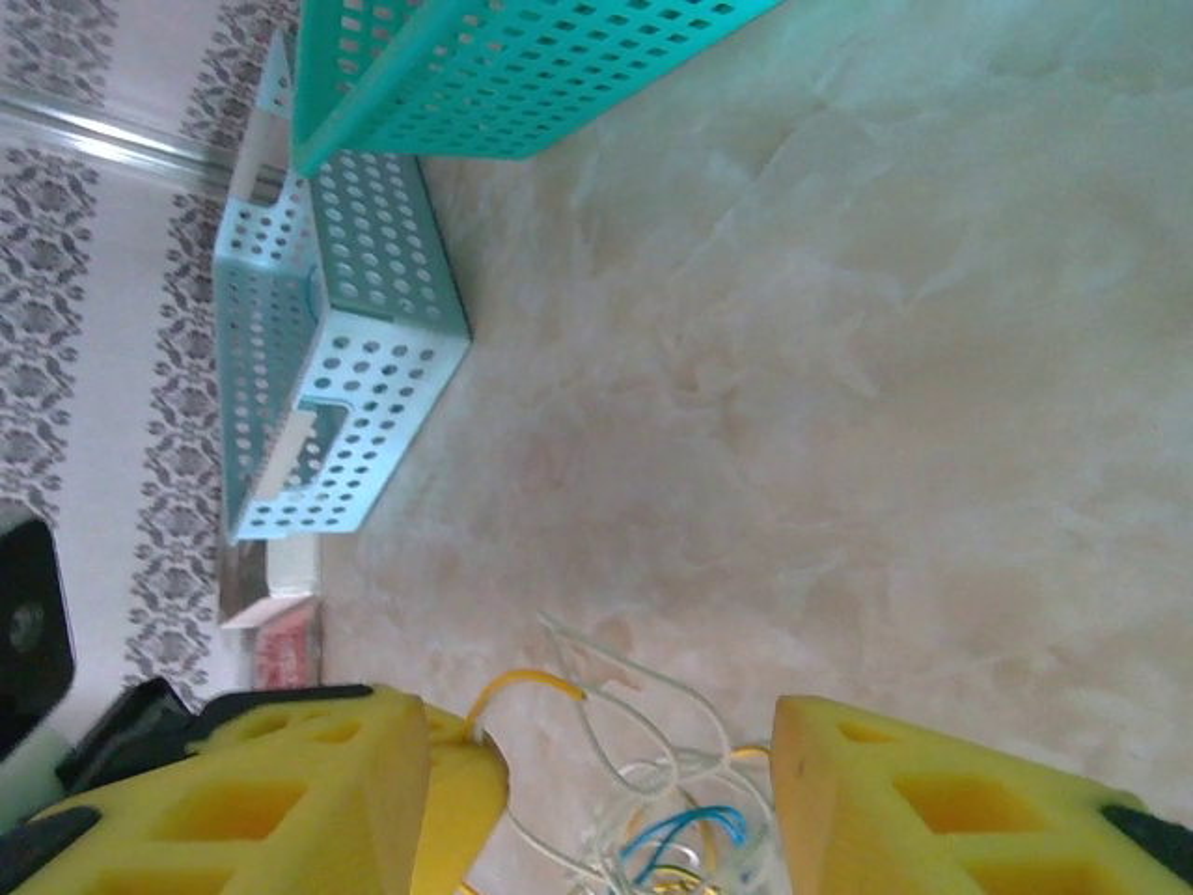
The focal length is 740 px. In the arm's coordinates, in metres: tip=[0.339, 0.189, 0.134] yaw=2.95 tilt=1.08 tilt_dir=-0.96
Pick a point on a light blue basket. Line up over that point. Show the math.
Light blue basket: pixel (342, 325)
Spot straight below the gripper: (1030, 675)
Offset right in the picture ≈ -0.258 m
Offset up in the picture ≈ 0.148 m
Picture right, in the arm's axes = (cos(yaw), sin(yaw)) = (cos(2.95), sin(2.95)) = (-0.982, 0.190)
Picture up, in the arm's axes = (-sin(yaw), cos(yaw)) = (-0.190, -0.982)
Move = offset right × picture right + offset up × picture up = -0.258 × (-0.982, 0.190) + 0.148 × (-0.190, -0.982) = (0.225, -0.194) m
Target = tip + move = (0.339, 0.189) + (0.225, -0.194) = (0.564, -0.005) m
Distance to move = √(0.225² + (-0.194)²) = 0.297 m
Lined up to begin with (within 0.02 m)? 0.297 ≥ 0.02, so no
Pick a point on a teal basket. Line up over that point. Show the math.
Teal basket: pixel (487, 79)
Spot straight below the gripper: (1030, 675)
Offset right in the picture ≈ -0.133 m
Offset up in the picture ≈ 0.206 m
Picture right, in the arm's axes = (cos(yaw), sin(yaw)) = (cos(2.95), sin(2.95)) = (-0.982, 0.190)
Picture up, in the arm's axes = (-sin(yaw), cos(yaw)) = (-0.190, -0.982)
Move = offset right × picture right + offset up × picture up = -0.133 × (-0.982, 0.190) + 0.206 × (-0.190, -0.982) = (0.091, -0.228) m
Target = tip + move = (0.339, 0.189) + (0.091, -0.228) = (0.430, -0.039) m
Distance to move = √(0.091² + (-0.228)²) = 0.245 m
Lined up to begin with (within 0.02 m)? 0.245 ≥ 0.02, so no
